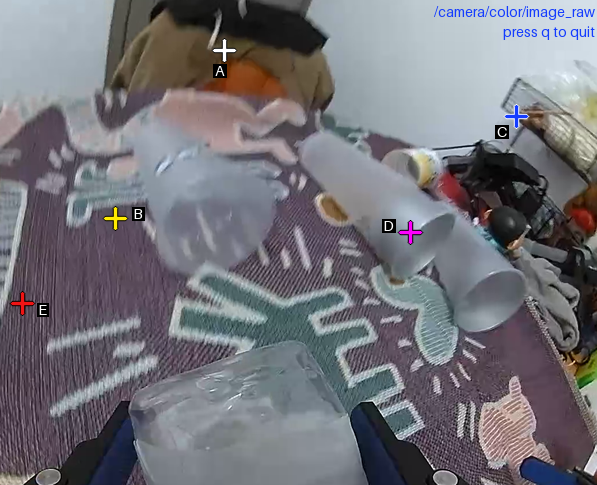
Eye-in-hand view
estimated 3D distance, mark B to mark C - 34.1 in
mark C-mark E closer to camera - mark E
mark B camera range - 10.7 in
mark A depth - 36.1 in
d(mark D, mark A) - 34.6 in
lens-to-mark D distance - 12.0 in
